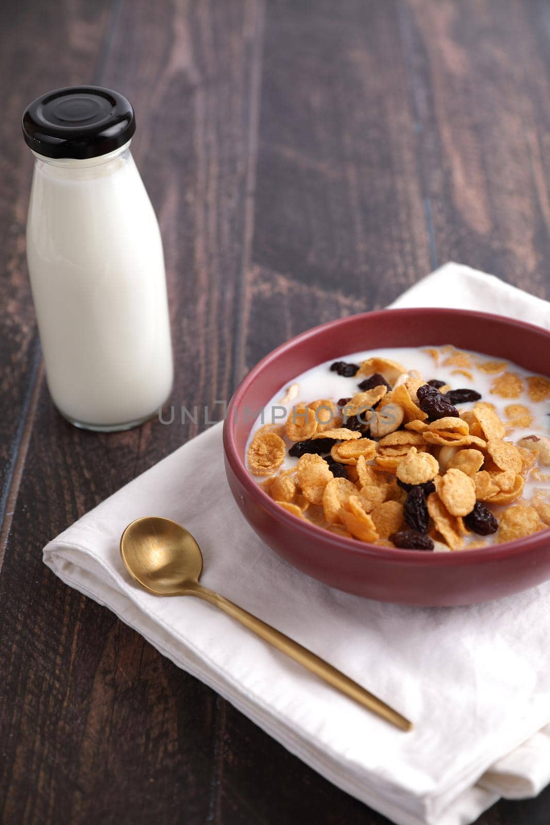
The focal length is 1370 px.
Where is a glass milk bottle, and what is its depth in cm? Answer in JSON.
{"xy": [96, 262], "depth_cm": 55.9}
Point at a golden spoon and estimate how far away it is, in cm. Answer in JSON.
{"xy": [182, 573], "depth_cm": 52.5}
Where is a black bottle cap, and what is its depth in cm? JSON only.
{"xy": [78, 122], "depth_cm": 52.5}
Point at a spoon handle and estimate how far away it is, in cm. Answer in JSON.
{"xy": [306, 658], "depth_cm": 49.1}
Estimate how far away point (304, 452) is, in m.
0.535
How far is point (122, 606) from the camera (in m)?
0.524
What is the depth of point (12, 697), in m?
0.504
